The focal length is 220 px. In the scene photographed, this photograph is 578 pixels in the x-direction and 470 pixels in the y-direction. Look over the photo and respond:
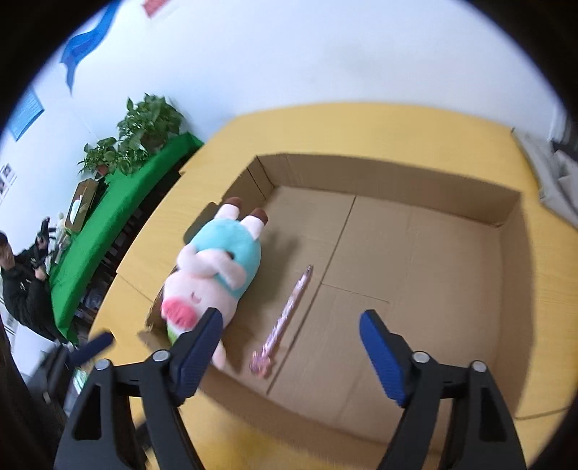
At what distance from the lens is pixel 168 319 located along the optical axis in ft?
0.688

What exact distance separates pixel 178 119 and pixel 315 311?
1.111m

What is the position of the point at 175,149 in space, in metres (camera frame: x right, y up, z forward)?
(-0.587, 0.513, 0.963)

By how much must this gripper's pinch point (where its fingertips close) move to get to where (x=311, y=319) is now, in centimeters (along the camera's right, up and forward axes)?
(2.6, -4.9, 13.9)

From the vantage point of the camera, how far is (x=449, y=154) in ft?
1.173

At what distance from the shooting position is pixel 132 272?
0.447 metres

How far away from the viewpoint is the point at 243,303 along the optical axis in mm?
309

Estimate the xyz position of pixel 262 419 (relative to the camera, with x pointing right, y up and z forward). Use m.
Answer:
(-0.026, -0.159, 0.165)

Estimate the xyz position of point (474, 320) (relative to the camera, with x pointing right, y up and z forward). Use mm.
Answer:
(227, -87, 195)

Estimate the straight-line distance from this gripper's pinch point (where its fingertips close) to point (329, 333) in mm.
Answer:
145

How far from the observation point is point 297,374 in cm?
23.3

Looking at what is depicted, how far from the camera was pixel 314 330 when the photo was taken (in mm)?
259

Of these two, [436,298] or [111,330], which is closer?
[436,298]

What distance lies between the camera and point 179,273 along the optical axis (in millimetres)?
235

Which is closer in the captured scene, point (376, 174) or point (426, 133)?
point (376, 174)

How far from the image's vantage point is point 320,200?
0.372 meters

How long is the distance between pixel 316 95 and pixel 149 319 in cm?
79.1

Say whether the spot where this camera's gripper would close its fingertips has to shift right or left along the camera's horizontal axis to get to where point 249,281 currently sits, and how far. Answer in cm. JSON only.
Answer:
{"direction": "left", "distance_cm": 5.0}

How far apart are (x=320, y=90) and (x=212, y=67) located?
450 mm

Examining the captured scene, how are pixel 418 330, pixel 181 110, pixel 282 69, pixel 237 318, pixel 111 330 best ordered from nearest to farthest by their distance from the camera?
pixel 418 330 < pixel 237 318 < pixel 111 330 < pixel 282 69 < pixel 181 110

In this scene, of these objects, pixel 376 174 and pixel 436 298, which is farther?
pixel 376 174

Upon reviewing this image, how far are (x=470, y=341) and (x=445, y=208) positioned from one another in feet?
0.660

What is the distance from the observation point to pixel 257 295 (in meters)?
0.309

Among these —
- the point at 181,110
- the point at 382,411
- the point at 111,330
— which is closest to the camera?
the point at 382,411

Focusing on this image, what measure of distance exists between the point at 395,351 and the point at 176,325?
0.215 m

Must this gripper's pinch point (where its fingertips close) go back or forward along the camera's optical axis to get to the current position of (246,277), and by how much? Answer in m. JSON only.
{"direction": "forward", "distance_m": 0.133}

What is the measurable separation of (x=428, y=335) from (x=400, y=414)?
97 mm
